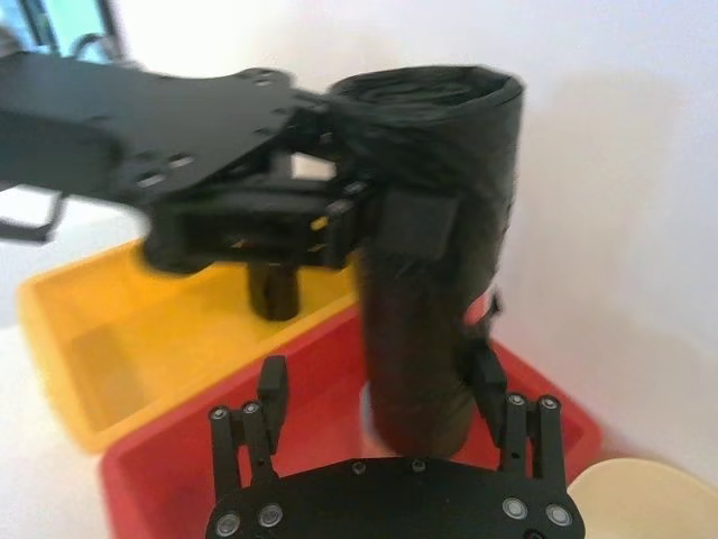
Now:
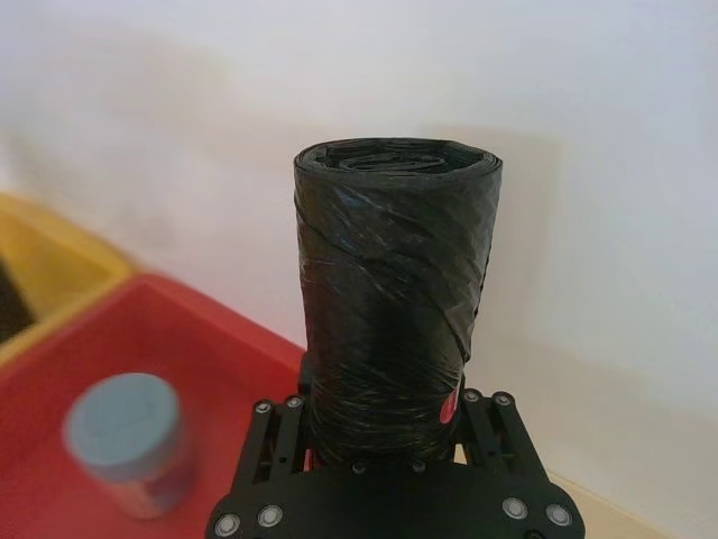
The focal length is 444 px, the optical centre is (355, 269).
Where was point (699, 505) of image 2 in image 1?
out of view
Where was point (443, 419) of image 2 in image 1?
on the gripper
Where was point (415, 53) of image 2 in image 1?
out of view
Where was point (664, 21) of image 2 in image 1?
out of view
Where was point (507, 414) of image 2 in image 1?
on the gripper
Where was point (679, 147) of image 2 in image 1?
out of view
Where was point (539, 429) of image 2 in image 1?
out of view
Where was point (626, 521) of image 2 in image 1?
out of view
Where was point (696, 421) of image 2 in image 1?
out of view
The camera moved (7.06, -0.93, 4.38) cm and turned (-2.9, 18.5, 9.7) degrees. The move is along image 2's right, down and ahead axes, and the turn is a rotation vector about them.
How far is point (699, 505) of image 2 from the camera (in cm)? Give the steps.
In image 1: out of view, so can't triangulate
Estimated depth ≈ 18.3 cm
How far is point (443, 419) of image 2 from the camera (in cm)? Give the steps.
In image 1: it moves with the camera, so can't triangulate
Estimated depth ≈ 12.0 cm
